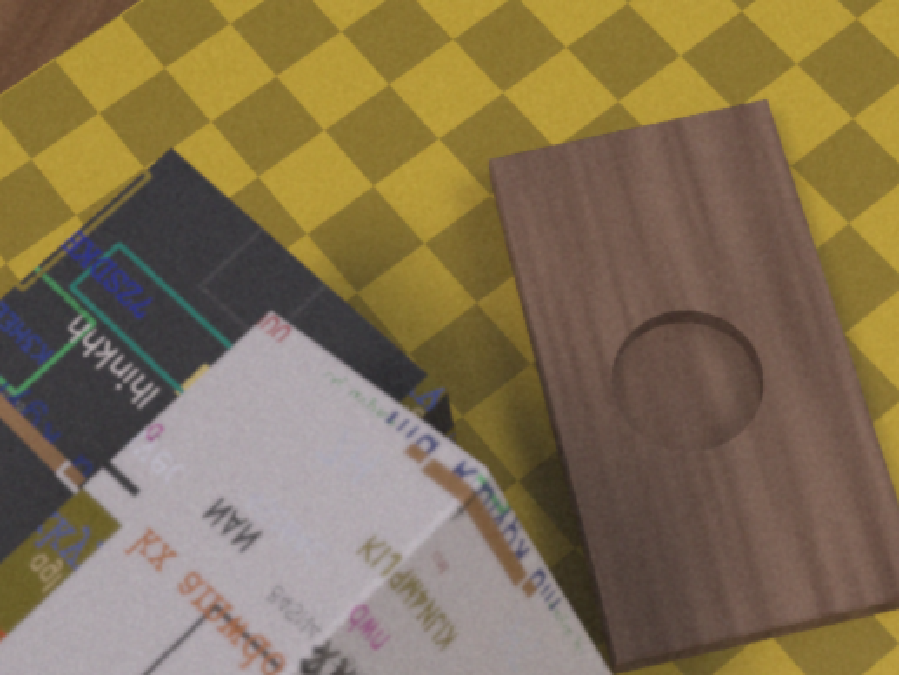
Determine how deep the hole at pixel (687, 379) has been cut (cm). 0.5
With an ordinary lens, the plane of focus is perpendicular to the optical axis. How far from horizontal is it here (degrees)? 23
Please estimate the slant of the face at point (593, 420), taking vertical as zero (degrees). 90
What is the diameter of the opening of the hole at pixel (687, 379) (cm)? 2.4
